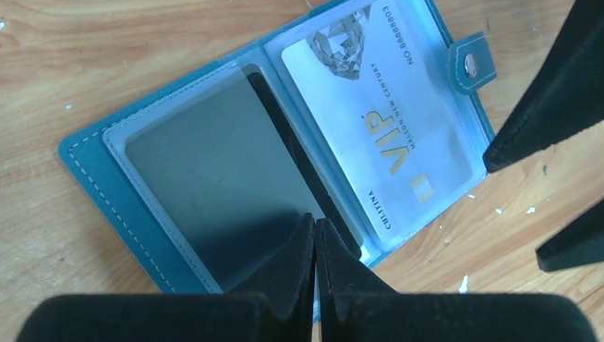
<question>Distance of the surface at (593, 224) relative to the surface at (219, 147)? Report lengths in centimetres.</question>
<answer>Approximately 11.7 cm</answer>
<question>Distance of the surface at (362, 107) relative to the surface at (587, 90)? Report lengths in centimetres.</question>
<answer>Approximately 7.6 cm</answer>
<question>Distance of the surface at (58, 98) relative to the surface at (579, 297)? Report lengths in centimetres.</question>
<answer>Approximately 28.4 cm</answer>
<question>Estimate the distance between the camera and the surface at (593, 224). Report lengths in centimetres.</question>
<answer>Approximately 10.6 cm</answer>
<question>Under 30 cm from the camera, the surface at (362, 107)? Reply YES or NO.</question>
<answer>YES</answer>
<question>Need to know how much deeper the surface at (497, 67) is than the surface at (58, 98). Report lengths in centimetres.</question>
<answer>Approximately 7.9 cm</answer>
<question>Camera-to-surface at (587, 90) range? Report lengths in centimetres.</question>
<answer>Approximately 12.4 cm</answer>
